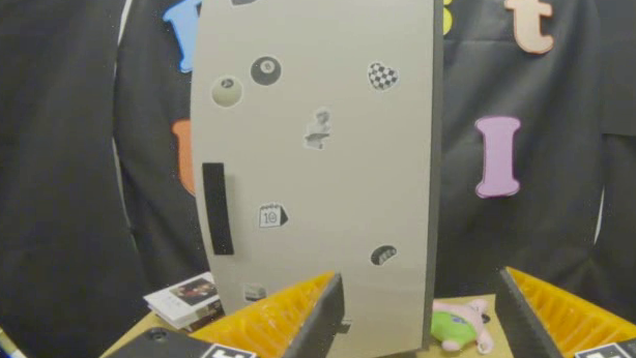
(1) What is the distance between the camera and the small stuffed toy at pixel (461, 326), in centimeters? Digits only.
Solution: 73.3
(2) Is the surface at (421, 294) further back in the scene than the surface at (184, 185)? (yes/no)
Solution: No.
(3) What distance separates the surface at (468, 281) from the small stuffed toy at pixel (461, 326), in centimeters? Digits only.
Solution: 42.6
